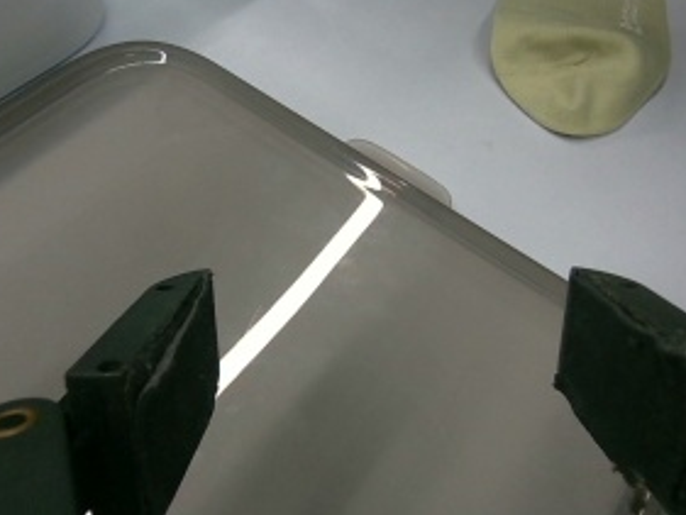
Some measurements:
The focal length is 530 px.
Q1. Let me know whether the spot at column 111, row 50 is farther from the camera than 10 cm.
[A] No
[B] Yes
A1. [B] Yes

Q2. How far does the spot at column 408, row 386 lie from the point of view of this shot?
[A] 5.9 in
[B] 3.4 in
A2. [A] 5.9 in

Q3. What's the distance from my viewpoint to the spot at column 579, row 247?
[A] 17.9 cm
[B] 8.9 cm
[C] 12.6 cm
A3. [A] 17.9 cm

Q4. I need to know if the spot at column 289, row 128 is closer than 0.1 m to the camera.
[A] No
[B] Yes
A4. [A] No

